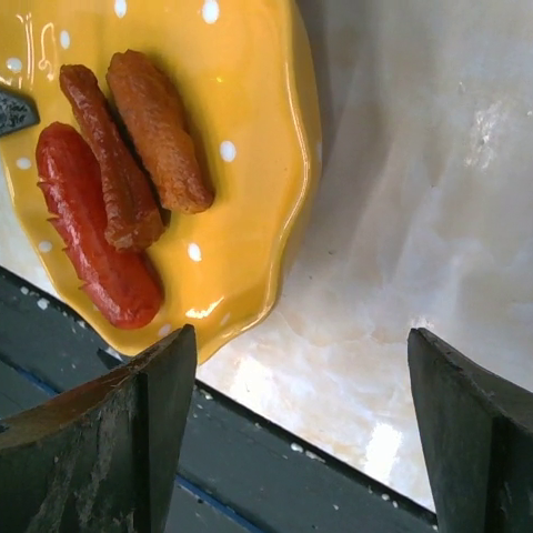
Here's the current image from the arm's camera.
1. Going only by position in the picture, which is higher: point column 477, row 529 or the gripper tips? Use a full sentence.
In the picture, the gripper tips appear higher than point column 477, row 529.
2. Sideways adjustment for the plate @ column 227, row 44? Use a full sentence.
Lining my fingers up with the plate @ column 227, row 44 takes a sideways move of 2.6 cm to the left.
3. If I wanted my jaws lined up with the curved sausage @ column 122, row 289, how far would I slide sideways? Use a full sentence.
With respect to the gripper tips, the lateral displacement of the curved sausage @ column 122, row 289 is 7.8 cm to the left.
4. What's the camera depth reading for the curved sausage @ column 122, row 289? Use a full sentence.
In this image, the depth of the curved sausage @ column 122, row 289 is roughly 20.5 cm.
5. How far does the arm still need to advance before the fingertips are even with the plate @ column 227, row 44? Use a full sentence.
The axial distance from the jaws to the plate @ column 227, row 44 is 8.4 cm.
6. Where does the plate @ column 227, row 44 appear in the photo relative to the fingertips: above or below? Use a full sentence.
The plate @ column 227, row 44 appears above the fingertips in the photo.
